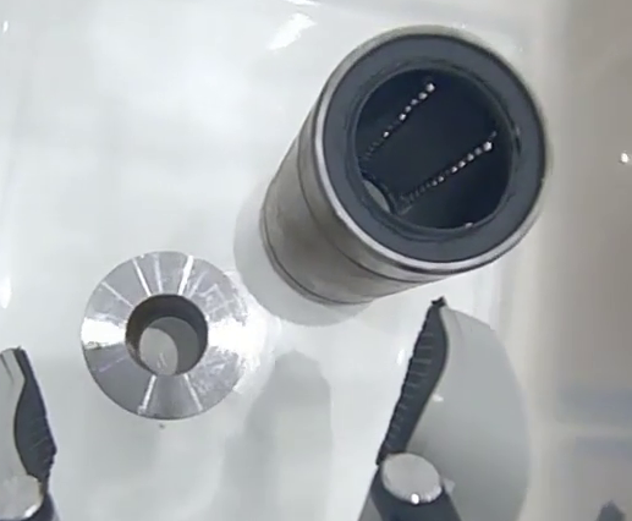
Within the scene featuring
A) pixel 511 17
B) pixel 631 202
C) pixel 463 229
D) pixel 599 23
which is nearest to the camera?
pixel 463 229

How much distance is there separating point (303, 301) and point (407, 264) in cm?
7.0

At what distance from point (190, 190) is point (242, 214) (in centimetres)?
1.8

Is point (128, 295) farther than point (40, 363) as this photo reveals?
No

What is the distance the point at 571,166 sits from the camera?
188mm

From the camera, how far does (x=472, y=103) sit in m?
0.133

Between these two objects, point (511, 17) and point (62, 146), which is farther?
point (511, 17)

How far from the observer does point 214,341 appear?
129 millimetres

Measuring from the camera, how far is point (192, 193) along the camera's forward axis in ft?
0.605

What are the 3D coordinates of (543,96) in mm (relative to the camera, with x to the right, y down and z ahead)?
(73, -53, 208)

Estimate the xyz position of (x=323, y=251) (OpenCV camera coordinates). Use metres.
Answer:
(0.001, -0.002, 0.139)

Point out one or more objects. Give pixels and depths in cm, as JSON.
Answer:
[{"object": "steel linear bearing", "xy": [402, 177], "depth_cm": 15.1}]

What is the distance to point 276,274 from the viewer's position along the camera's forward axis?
7.33 inches

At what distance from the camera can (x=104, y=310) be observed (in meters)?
0.125

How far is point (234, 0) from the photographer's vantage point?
0.198 m

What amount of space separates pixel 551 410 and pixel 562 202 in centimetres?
6.3

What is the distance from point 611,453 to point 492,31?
14.1cm

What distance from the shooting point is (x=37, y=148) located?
6.90 inches
